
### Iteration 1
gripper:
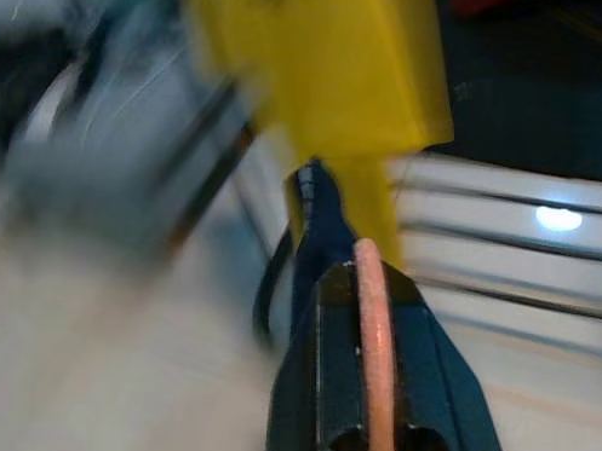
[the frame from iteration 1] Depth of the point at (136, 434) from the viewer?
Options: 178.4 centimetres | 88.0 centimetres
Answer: 88.0 centimetres

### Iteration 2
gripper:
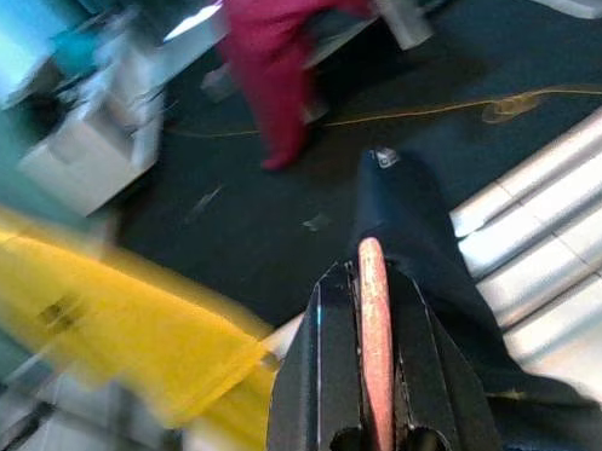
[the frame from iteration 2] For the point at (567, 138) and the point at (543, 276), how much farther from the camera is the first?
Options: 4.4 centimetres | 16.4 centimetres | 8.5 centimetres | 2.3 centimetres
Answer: 16.4 centimetres
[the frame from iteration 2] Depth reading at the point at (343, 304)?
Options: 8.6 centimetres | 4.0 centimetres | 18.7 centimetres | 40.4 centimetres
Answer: 8.6 centimetres
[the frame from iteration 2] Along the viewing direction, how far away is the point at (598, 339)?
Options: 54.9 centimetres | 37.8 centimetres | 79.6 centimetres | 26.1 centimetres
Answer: 79.6 centimetres
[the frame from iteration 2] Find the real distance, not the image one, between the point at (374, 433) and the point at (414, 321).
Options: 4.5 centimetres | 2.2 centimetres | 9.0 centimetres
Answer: 2.2 centimetres
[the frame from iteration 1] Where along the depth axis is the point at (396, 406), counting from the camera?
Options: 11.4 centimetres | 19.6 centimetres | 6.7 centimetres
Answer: 6.7 centimetres
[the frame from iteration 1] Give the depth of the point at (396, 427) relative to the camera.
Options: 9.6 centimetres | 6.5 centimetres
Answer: 6.5 centimetres
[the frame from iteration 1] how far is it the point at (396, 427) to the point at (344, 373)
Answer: 1.0 centimetres
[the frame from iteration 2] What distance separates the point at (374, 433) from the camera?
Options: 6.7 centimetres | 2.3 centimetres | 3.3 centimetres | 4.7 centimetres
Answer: 6.7 centimetres
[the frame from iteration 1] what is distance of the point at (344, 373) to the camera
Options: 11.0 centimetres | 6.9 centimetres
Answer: 6.9 centimetres
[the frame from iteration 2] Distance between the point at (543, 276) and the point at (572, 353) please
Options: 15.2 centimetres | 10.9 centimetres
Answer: 15.2 centimetres
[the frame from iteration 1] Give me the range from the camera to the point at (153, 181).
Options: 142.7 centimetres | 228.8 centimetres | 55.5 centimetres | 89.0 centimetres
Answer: 89.0 centimetres
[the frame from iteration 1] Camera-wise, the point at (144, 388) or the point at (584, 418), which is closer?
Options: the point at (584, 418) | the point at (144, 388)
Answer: the point at (584, 418)
